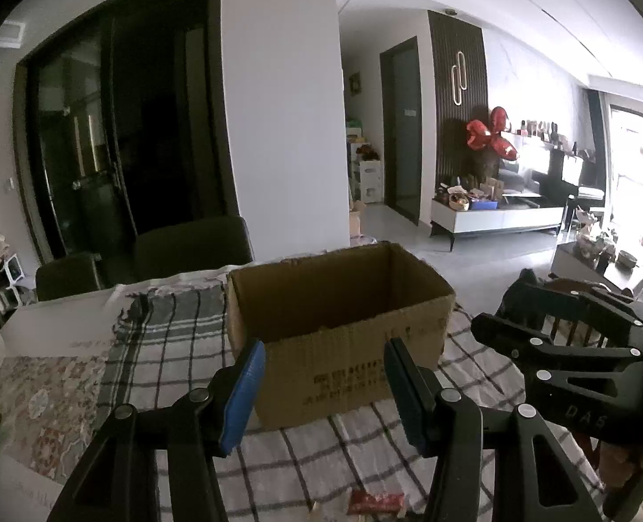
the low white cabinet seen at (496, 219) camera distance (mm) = 2171
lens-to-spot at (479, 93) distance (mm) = 1955
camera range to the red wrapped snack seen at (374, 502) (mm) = 178
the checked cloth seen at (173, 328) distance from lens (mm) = 463
